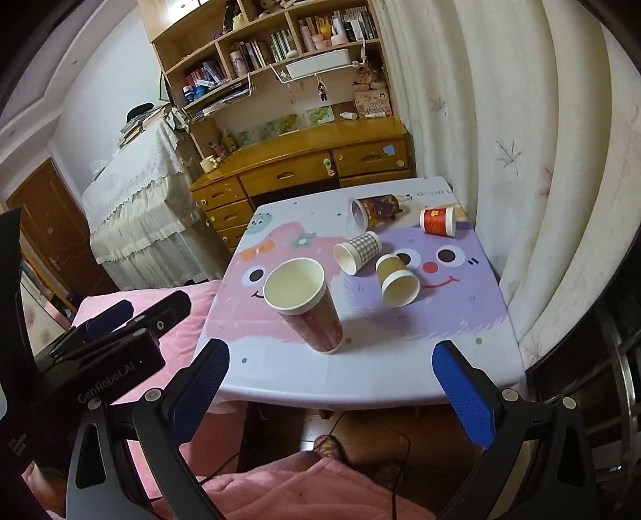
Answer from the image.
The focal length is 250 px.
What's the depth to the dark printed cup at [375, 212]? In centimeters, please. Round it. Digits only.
69

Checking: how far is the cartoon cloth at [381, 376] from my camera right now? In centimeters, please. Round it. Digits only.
43

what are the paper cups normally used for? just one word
drinking

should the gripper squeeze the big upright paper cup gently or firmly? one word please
gently

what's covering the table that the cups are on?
a cloth with cartoon monster faces

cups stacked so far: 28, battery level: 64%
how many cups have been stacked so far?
28 cups

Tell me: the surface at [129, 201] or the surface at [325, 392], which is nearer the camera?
surface at [325, 392]

